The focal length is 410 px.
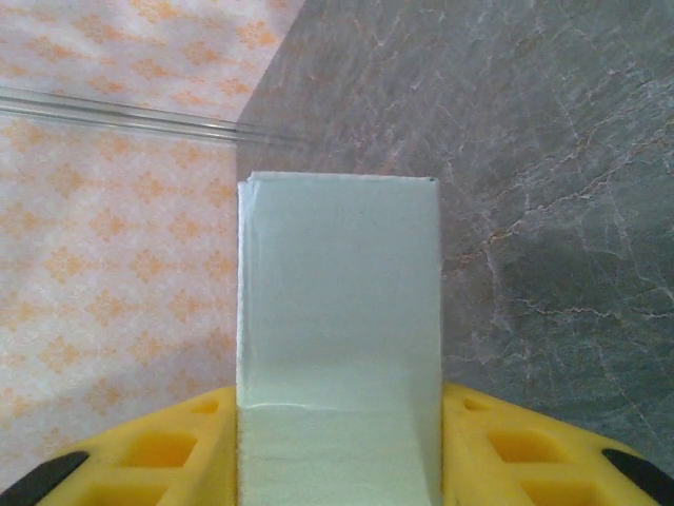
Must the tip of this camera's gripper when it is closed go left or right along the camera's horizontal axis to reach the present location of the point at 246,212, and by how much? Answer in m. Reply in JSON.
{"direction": "left", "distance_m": 0.019}

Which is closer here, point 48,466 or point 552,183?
point 48,466

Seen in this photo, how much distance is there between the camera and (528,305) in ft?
0.662

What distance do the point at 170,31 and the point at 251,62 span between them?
11.6 cm

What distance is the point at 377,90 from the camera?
0.331m

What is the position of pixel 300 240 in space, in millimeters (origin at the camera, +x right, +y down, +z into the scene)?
(-8, -2, 83)

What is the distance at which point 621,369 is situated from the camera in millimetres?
162

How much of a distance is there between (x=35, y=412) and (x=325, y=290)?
759mm

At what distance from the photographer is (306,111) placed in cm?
46.5

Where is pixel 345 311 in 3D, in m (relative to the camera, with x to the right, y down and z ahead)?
(0.001, 0.012, 0.083)

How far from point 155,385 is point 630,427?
717 mm

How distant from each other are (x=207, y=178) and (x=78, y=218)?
22.9cm

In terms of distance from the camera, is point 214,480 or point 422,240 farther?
point 422,240

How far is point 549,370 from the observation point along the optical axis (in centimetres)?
19.1

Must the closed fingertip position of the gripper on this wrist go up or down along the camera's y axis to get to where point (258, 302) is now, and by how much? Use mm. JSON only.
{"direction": "up", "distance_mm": 25}

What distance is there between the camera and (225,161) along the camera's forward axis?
808 mm

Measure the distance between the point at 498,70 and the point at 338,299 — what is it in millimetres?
194

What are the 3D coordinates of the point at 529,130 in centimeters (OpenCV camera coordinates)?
(9.3, -5.9, 20.3)

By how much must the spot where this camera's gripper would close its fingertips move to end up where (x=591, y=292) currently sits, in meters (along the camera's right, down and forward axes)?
(0.106, -0.017, 0.080)

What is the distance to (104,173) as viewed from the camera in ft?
2.332

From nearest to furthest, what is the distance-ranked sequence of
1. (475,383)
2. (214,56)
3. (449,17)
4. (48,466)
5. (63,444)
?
1. (48,466)
2. (475,383)
3. (449,17)
4. (214,56)
5. (63,444)

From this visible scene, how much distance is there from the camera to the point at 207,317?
759 mm

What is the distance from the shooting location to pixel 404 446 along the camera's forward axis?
0.082 m

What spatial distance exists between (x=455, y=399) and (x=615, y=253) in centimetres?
12.4

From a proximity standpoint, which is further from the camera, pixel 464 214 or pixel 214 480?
pixel 464 214

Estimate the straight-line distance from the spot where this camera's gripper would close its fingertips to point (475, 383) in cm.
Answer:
16.3

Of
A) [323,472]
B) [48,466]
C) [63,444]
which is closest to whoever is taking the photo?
[48,466]
